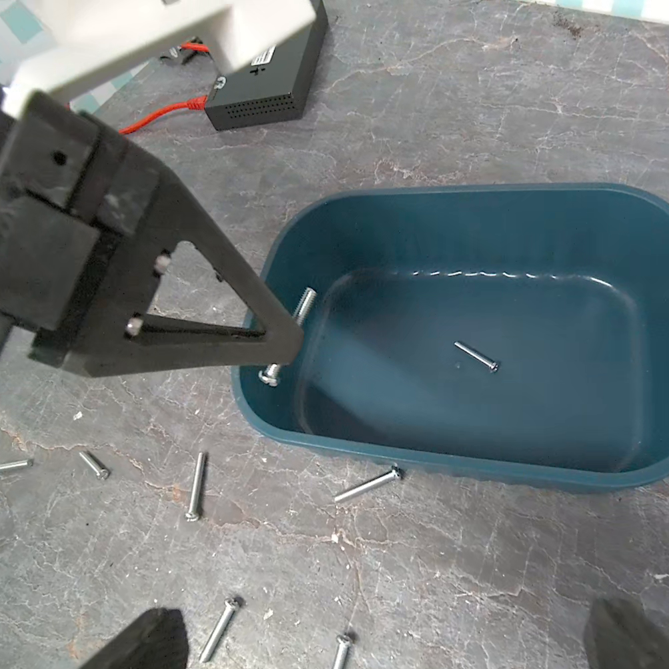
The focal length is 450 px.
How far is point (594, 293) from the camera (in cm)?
30.2
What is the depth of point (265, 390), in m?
0.28
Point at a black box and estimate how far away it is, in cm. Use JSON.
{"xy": [259, 94], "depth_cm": 45.2}
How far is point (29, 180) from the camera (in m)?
0.11
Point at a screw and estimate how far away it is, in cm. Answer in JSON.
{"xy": [232, 603], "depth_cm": 26.5}
